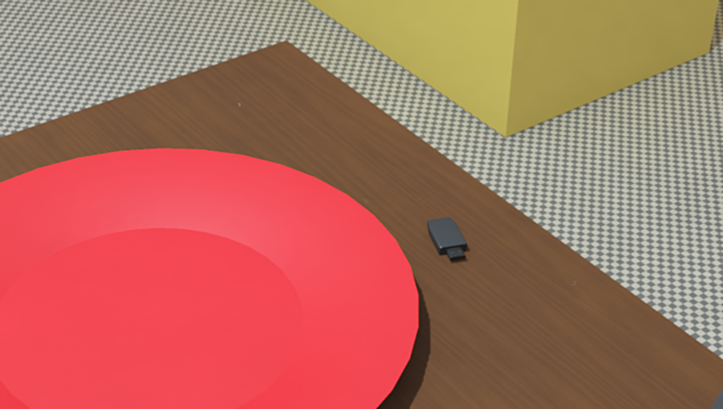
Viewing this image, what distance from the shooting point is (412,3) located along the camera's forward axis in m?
2.515

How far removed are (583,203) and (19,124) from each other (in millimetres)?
969

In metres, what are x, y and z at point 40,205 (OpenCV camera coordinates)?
(-0.158, 0.001, 0.697)

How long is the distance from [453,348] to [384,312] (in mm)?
35

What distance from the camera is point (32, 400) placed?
598 mm

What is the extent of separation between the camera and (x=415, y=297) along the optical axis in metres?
0.639

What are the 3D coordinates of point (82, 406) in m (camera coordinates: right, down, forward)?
(-0.118, 0.085, 0.596)

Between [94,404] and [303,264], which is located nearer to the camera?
[94,404]

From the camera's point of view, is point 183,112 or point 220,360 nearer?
point 220,360

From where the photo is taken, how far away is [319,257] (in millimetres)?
671

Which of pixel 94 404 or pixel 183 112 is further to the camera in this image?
pixel 183 112

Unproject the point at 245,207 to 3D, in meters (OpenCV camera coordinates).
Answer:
(-0.057, 0.001, 0.702)

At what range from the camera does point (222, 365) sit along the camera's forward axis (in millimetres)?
618

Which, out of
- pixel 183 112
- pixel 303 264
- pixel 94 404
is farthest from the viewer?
pixel 183 112

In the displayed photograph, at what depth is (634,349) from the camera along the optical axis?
637mm

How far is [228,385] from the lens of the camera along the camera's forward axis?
608mm

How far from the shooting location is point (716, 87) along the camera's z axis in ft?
8.454

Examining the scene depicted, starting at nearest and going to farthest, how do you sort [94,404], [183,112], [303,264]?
1. [94,404]
2. [303,264]
3. [183,112]

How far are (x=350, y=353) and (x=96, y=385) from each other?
11.0 centimetres

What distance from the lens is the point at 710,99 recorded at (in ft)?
8.343

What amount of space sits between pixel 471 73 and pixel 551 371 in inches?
72.66

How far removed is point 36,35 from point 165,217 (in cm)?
207.9

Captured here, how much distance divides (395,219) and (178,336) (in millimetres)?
137
